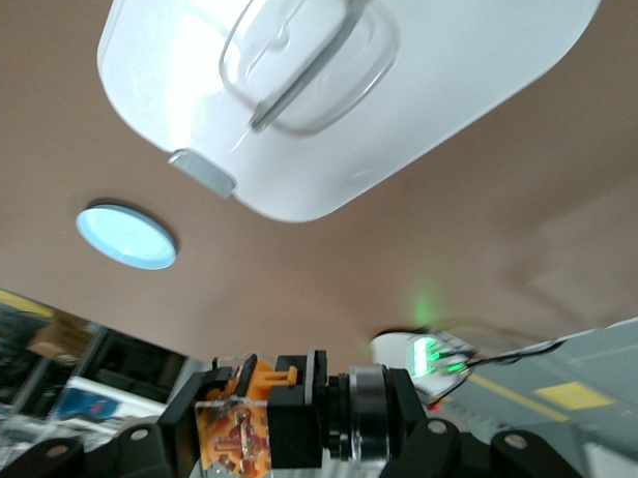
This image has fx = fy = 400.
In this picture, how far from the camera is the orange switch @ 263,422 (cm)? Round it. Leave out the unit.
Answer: 13
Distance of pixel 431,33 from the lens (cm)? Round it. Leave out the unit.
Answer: 25
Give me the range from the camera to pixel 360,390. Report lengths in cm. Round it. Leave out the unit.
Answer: 13
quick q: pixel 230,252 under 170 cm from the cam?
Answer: yes
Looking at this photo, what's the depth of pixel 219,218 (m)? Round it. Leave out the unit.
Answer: 0.70
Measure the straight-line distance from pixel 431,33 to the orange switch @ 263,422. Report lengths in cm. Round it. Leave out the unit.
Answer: 24
